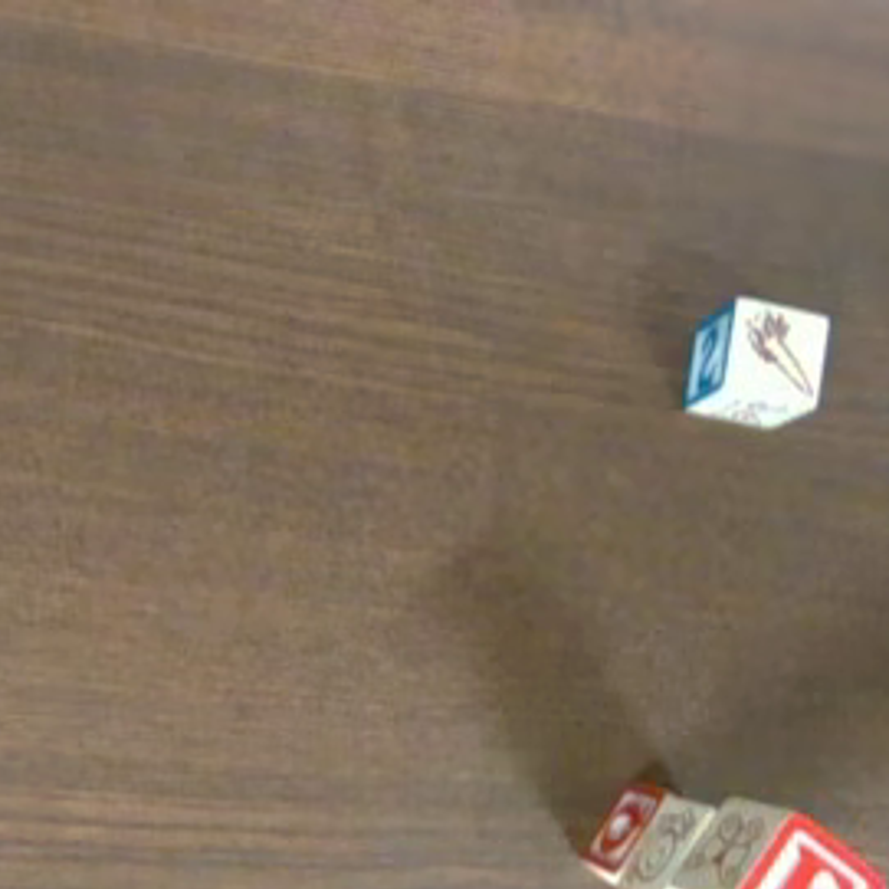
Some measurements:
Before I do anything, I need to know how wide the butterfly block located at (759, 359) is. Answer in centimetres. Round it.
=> 4 centimetres
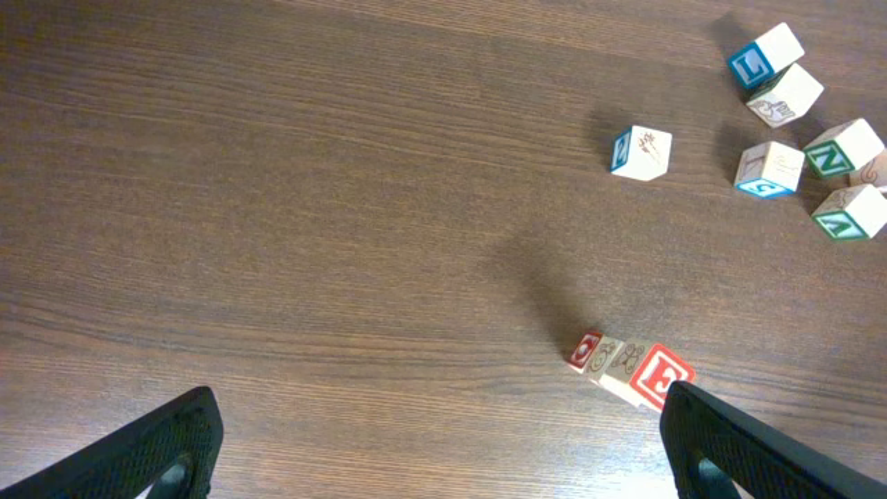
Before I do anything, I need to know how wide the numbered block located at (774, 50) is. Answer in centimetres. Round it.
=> 3 centimetres
